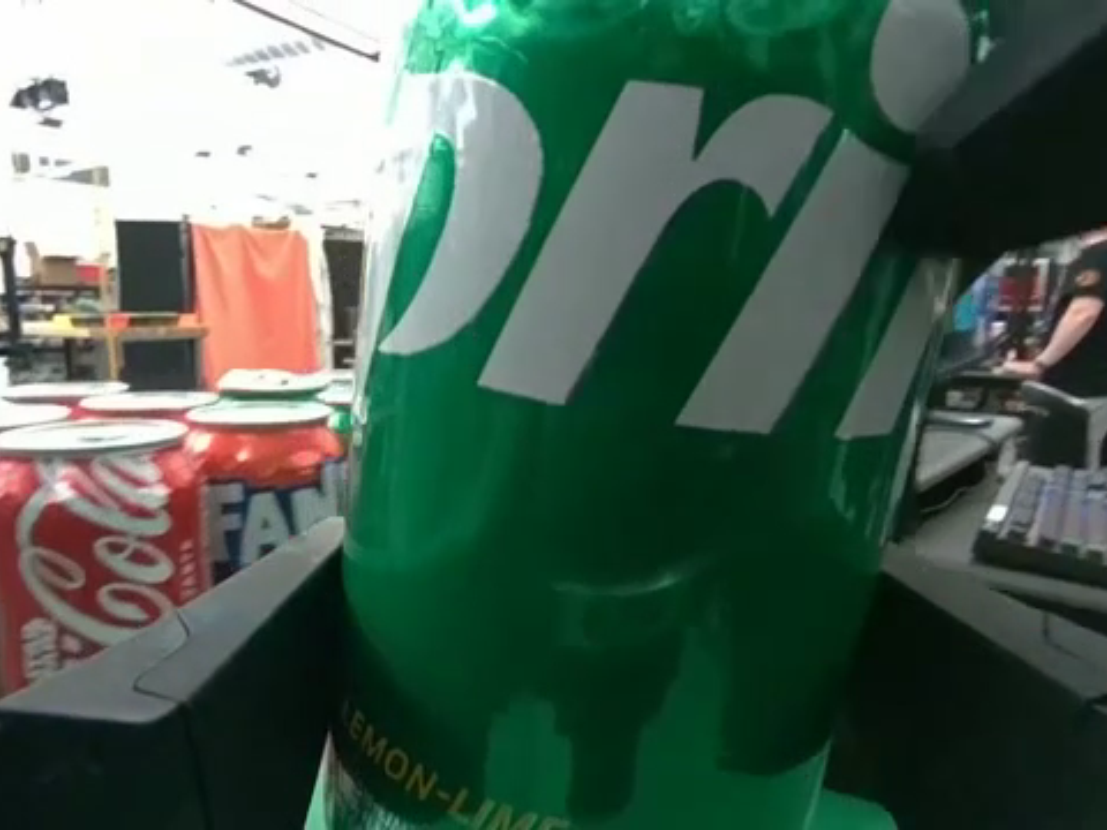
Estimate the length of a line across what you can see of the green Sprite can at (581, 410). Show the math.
Actual span ≈ 5.7 cm
Edges: (357, 394), (914, 434)
Span in pixels = sqrt((914 - 357)^2 + (434 - 394)^2) = 558 px
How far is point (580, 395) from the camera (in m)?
0.066
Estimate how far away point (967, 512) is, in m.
0.887
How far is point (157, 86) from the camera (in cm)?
479.8
